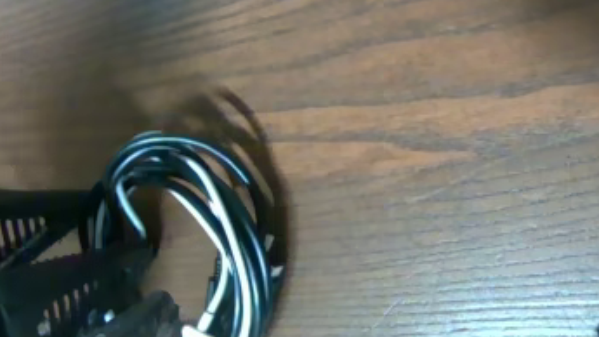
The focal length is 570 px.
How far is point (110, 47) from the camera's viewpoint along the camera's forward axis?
320mm

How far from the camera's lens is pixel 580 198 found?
18.6 cm

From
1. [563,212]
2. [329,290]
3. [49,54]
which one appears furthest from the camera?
[49,54]

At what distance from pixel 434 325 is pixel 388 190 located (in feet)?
0.184

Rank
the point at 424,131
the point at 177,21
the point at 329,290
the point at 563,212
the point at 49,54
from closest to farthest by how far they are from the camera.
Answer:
the point at 563,212
the point at 424,131
the point at 329,290
the point at 177,21
the point at 49,54

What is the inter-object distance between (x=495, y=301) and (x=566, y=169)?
0.056 metres

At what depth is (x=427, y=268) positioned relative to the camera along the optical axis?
0.219 meters

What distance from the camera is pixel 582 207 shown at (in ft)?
0.611

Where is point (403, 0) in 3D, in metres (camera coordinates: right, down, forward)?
(0.042, -0.068, 0.223)

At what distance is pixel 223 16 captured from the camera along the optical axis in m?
0.276

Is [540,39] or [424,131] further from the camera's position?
[424,131]

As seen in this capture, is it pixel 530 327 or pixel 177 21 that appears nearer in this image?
pixel 530 327

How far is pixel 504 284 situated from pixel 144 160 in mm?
168

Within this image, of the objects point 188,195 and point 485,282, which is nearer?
point 485,282

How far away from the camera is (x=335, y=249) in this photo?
24.3 cm

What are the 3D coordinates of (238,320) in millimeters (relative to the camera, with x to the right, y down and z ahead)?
(-25, 64, 248)

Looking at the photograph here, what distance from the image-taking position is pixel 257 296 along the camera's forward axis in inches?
9.67

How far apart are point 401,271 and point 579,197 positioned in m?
0.075

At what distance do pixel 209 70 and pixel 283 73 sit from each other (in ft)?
0.145

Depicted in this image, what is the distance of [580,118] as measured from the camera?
0.609 feet

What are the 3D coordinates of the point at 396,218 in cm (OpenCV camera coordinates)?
(4.0, 2.0, 22.6)

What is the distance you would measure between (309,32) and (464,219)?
0.347 ft

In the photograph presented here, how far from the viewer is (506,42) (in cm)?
20.0
